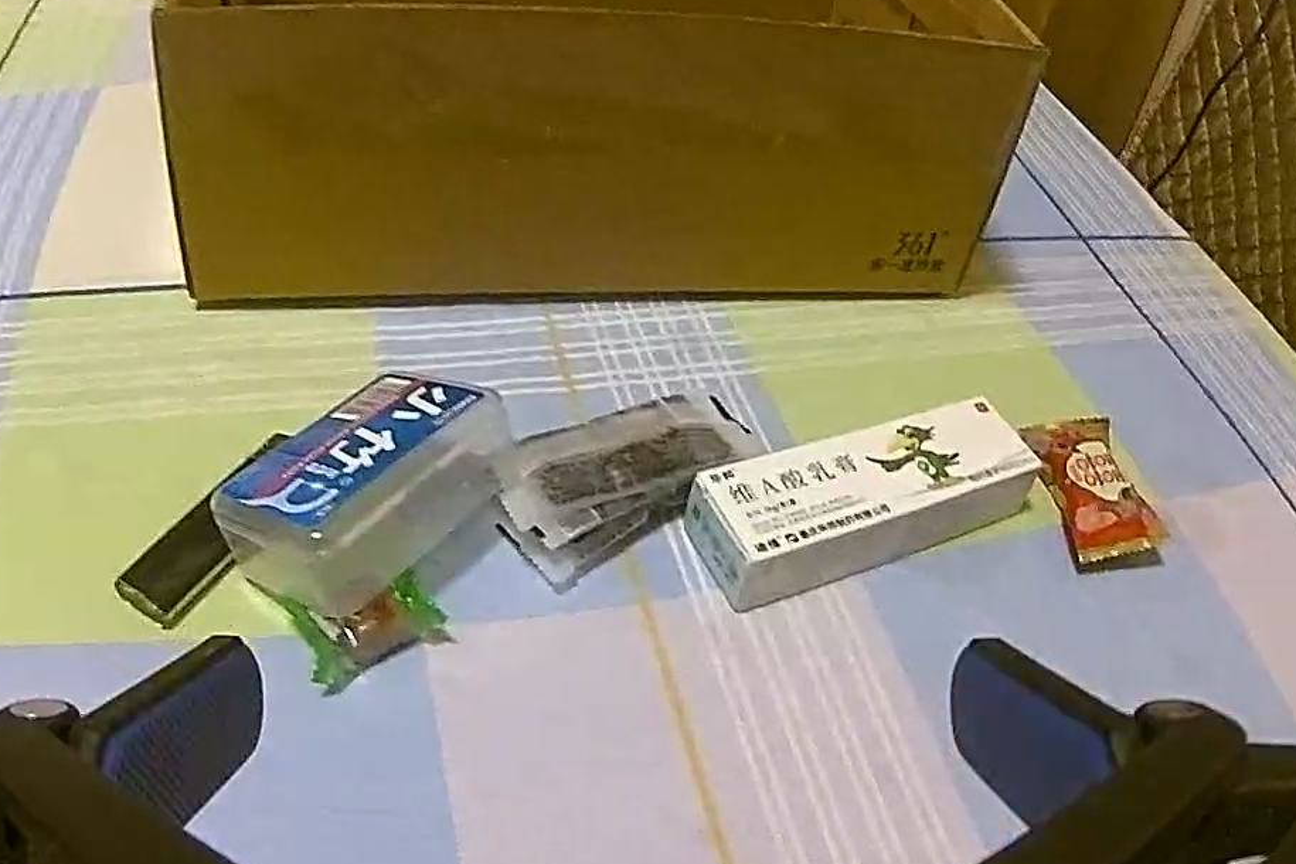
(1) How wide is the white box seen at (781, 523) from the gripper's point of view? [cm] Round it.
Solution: 4
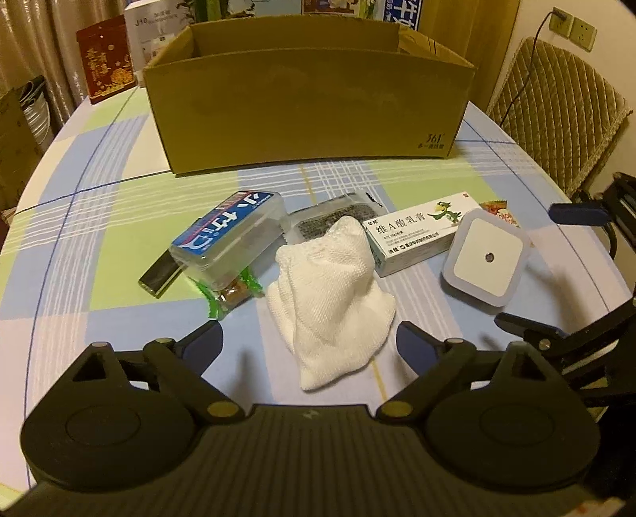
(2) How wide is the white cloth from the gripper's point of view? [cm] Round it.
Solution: 7
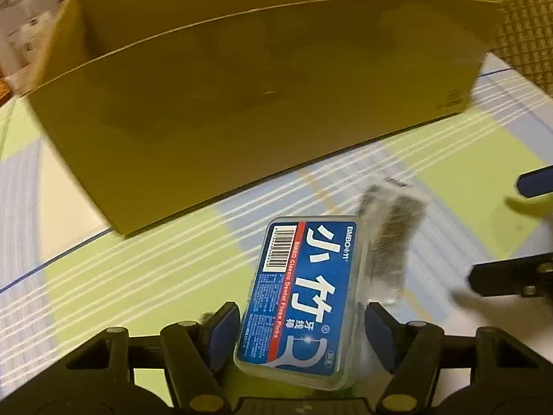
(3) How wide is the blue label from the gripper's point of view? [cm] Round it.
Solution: 4
